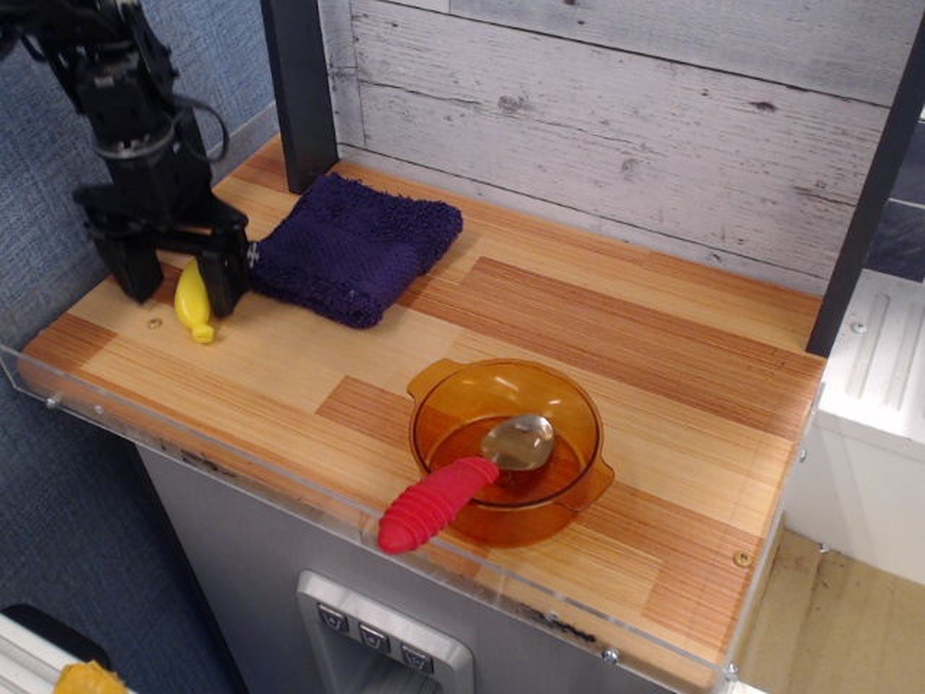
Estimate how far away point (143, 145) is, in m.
0.42
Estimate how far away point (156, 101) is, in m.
0.42
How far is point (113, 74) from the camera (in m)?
0.40
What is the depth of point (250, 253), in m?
0.47
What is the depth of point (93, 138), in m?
0.43
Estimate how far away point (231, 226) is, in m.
0.45
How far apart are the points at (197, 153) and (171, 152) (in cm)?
2.4
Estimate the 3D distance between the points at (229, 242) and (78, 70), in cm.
10.7
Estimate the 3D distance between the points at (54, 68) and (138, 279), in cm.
13.9
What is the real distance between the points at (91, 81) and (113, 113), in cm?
1.7
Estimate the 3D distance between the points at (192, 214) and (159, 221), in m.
0.02
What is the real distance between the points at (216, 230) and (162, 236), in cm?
3.3
